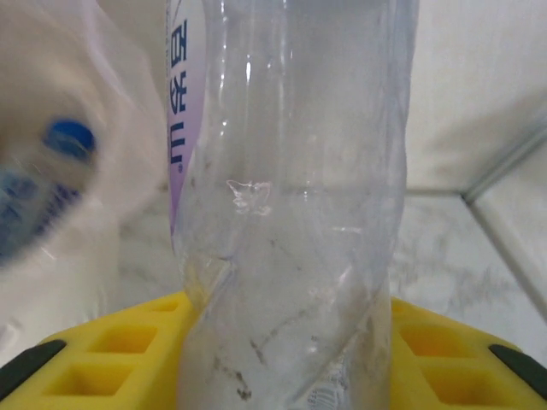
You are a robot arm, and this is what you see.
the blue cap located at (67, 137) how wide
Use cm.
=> 3.7 centimeters
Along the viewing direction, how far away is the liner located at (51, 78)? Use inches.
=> 9.9 inches
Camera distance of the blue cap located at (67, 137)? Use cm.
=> 25.3 centimeters
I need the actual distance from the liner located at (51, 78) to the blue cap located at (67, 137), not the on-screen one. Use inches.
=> 1.8 inches
